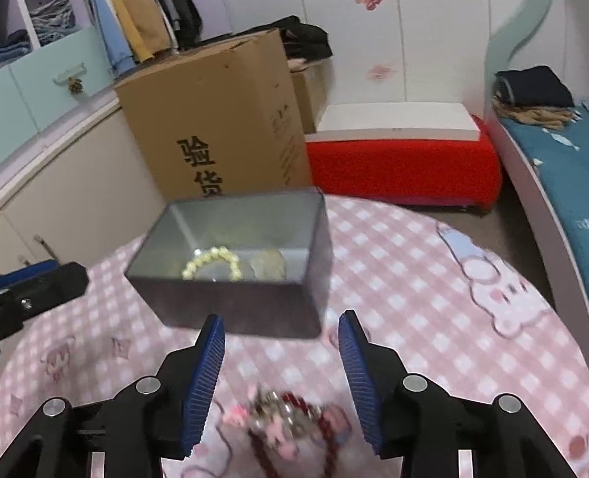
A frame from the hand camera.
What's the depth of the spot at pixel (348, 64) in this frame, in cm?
130.0 centimeters
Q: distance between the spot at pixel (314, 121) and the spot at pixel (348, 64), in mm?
370 millimeters
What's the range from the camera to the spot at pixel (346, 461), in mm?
162 millimeters
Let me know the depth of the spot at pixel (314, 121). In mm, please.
1221 millimeters
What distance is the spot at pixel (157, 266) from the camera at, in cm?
26.3 centimeters
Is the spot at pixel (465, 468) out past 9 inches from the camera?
no
